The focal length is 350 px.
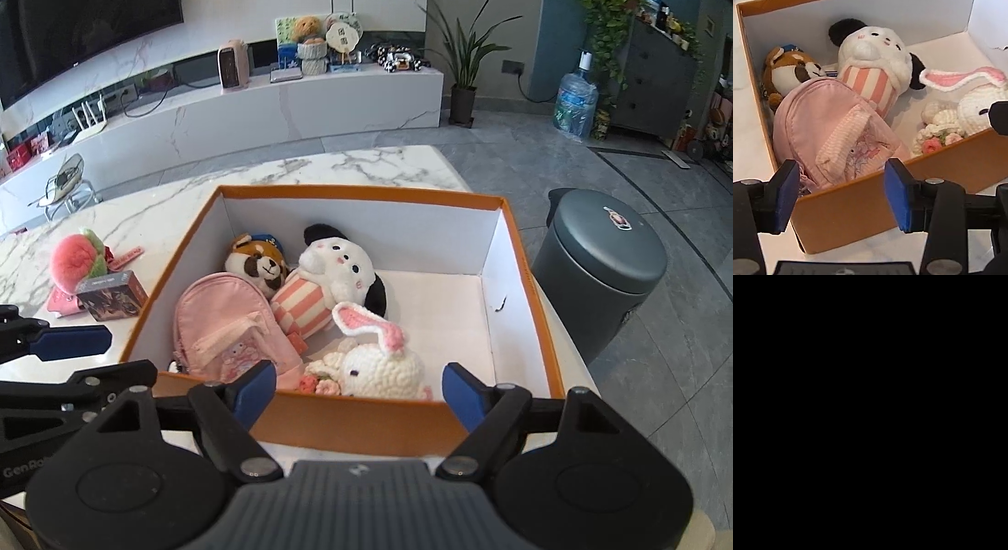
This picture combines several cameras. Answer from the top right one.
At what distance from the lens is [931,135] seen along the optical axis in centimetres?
29.0

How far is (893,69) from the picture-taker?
334 millimetres

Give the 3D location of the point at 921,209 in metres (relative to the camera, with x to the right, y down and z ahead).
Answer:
(0.016, 0.023, 0.105)

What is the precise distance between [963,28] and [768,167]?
1.031 feet

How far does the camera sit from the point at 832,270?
6.5cm

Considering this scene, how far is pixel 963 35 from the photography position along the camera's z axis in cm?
45.3

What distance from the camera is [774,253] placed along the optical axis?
0.931ft

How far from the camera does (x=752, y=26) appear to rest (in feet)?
1.046

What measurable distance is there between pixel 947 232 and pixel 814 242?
195mm

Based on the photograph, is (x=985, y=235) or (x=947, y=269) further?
(x=985, y=235)

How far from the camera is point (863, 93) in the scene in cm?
31.2

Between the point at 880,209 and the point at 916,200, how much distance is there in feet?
0.475

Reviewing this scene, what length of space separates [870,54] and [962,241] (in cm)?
27.4

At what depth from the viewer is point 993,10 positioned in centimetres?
38.6

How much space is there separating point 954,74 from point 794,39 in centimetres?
17.4

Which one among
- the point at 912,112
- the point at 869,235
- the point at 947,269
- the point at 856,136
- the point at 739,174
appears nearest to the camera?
the point at 947,269

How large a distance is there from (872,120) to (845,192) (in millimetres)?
88

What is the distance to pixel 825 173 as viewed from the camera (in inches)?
9.91

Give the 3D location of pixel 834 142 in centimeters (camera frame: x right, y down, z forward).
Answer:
(-2.6, 0.4, 26.0)

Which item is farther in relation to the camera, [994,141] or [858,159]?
[858,159]

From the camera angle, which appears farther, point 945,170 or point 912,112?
point 912,112

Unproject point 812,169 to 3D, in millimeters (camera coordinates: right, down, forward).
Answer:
(-42, 24, 251)

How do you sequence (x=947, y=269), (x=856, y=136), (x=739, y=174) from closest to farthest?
1. (x=947, y=269)
2. (x=856, y=136)
3. (x=739, y=174)
